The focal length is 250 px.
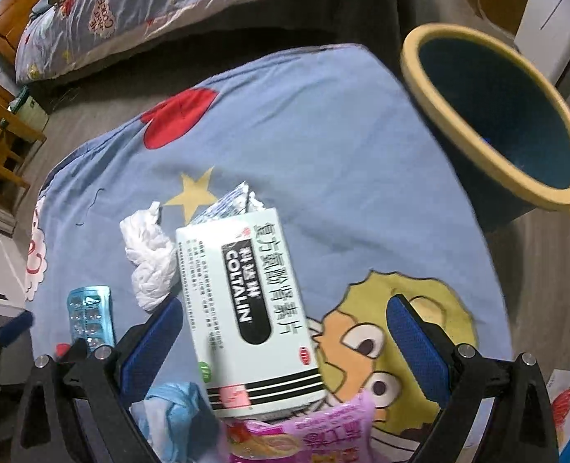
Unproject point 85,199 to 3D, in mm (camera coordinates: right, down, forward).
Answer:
(-235, -38, 229)

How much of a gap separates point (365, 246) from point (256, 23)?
1.716 ft

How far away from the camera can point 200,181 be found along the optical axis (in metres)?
0.206

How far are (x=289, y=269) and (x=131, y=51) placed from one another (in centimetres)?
85.7

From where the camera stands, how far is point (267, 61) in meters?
0.231

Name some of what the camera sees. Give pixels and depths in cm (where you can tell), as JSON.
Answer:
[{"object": "blue face mask", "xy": [172, 418], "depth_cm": 11.1}, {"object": "white appliance", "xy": [564, 30]}, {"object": "matching quilt", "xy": [164, 5]}, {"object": "pink snack wrapper", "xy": [308, 438], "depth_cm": 11.7}, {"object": "silver foil wrapper", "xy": [226, 203], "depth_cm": 18.6}]

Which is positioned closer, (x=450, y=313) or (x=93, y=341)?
(x=450, y=313)

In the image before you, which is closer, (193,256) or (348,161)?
(193,256)

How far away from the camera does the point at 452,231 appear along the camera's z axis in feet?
0.508

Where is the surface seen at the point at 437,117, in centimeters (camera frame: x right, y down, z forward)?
(12.2, -9.0, 16.1)

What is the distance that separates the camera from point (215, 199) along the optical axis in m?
0.200

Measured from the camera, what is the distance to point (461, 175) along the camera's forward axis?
0.174 metres

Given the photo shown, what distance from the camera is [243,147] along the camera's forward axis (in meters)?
0.208

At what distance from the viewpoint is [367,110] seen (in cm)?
19.5

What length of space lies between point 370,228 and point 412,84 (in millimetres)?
138

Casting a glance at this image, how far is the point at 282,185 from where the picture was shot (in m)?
0.189

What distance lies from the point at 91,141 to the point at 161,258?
0.736 ft

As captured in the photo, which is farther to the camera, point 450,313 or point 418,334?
point 450,313
